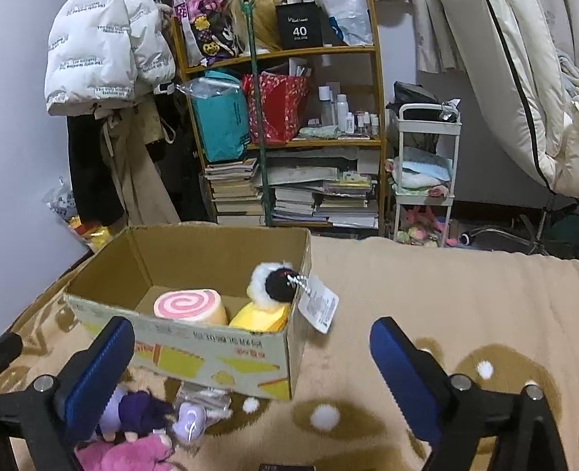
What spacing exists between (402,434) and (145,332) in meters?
0.259

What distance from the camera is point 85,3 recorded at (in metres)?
0.549

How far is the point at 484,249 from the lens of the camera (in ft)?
3.497

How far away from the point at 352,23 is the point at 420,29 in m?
0.315

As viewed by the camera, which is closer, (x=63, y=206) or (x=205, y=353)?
(x=205, y=353)

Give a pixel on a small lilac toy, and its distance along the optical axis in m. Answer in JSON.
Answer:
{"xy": [190, 421], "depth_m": 0.240}

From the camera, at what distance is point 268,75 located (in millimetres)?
902

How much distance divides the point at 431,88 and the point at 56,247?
5.720 feet

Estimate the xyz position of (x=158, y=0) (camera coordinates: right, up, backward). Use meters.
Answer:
(-0.484, 0.944, -0.836)

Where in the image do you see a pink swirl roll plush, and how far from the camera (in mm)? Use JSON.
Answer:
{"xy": [187, 308], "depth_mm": 306}

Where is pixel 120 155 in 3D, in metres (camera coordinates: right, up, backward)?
(-0.629, 0.304, -0.970)

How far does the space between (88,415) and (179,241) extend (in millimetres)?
314

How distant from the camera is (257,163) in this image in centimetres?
110.5

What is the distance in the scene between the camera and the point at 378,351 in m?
0.101

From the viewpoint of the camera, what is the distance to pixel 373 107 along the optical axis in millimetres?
1118

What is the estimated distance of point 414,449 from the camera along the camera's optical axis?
0.206 meters

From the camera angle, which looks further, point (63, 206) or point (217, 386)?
point (63, 206)

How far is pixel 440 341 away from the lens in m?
0.305

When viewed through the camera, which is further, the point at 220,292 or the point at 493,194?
the point at 493,194

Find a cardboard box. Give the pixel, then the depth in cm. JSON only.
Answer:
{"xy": [215, 358], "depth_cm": 23.9}
